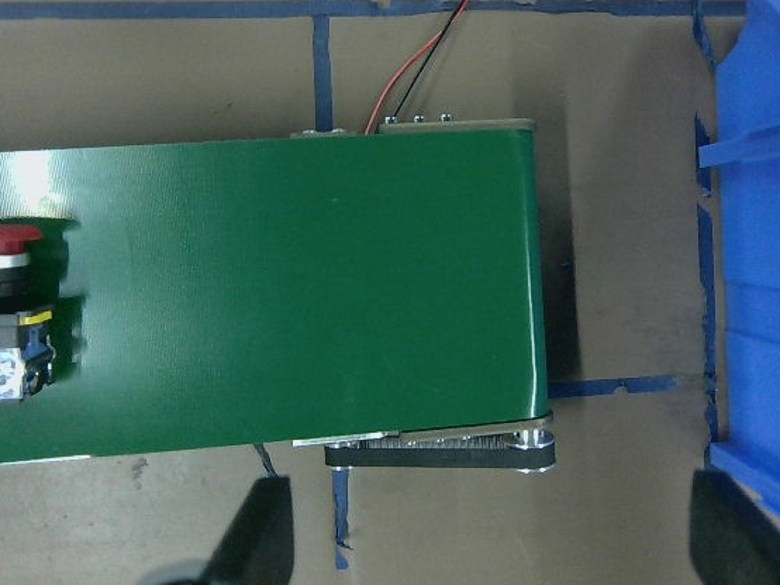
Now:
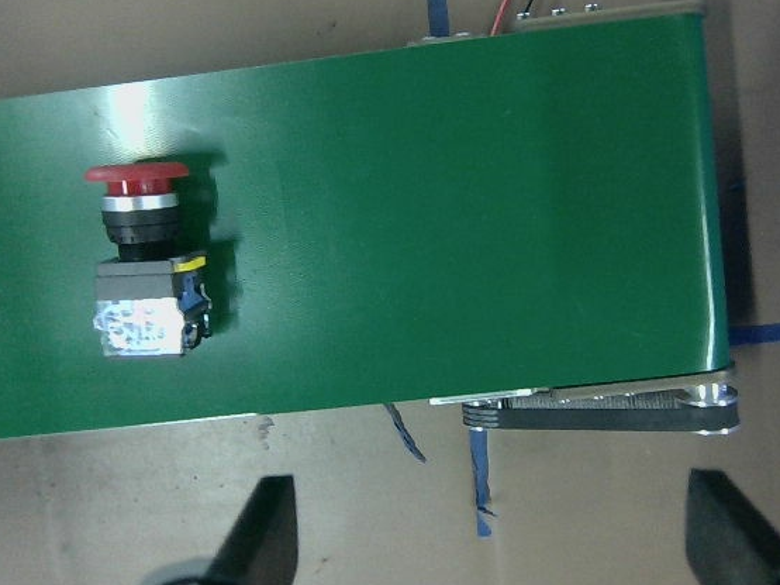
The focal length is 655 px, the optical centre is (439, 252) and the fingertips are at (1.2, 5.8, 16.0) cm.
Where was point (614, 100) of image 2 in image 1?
[457, 195]
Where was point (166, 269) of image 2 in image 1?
[12, 322]
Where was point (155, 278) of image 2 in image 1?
[0, 330]
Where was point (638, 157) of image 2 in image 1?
[476, 241]
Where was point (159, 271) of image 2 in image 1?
[5, 323]
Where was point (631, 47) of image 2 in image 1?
[473, 153]
